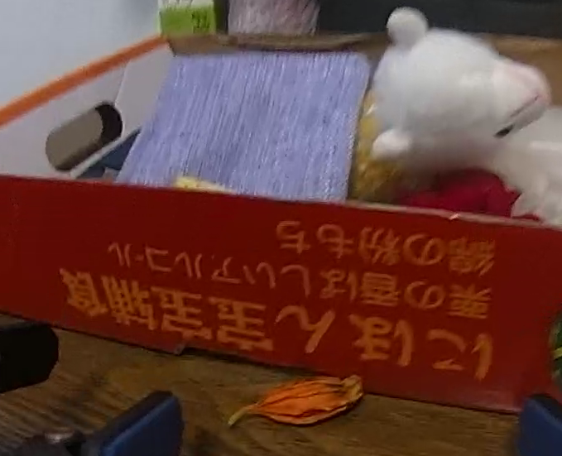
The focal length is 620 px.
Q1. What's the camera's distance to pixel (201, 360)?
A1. It's about 22 cm away.

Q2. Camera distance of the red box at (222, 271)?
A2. Depth: 19 cm.

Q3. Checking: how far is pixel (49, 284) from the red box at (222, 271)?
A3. Close to 8 cm.

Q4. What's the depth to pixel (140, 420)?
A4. It's 12 cm away.

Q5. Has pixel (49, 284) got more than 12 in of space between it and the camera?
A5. No.

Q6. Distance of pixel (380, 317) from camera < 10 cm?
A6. No.

